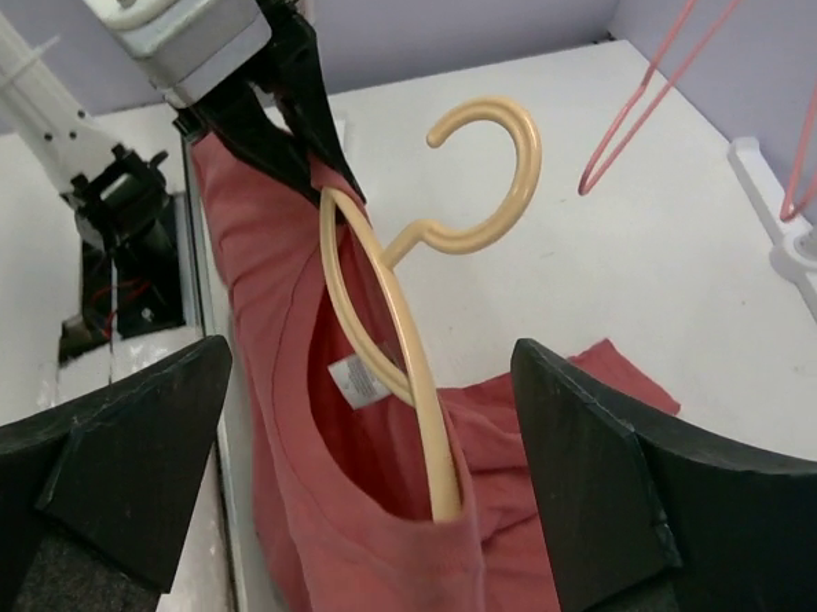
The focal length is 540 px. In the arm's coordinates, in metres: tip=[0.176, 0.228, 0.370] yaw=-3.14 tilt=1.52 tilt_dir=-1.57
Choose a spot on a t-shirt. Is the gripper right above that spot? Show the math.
T-shirt: pixel (351, 539)
Where the gripper would land: (388, 569)
Gap right in the picture ≈ -0.012 m
Gap up in the picture ≈ -0.025 m (as if seen from straight overhead; perspective puts the point's pixel above the landing spot)
Picture right, in the arm's axes = (cos(yaw), sin(yaw)) = (cos(-3.14), sin(-3.14)) = (-1.000, -0.002)
Picture up, in the arm's axes = (-sin(yaw), cos(yaw)) = (0.002, -1.000)
Move = gap right × picture right + gap up × picture up = -0.012 × (-1.000, -0.002) + (-0.025) × (0.002, -1.000) = (0.012, 0.025) m
Goal = tip + move = (0.176, 0.228) + (0.012, 0.025) = (0.188, 0.253) m
Distance to move = √(0.012² + 0.025²) = 0.028 m
Lined up (within 0.02 m)? 0.028 ≥ 0.02, so no
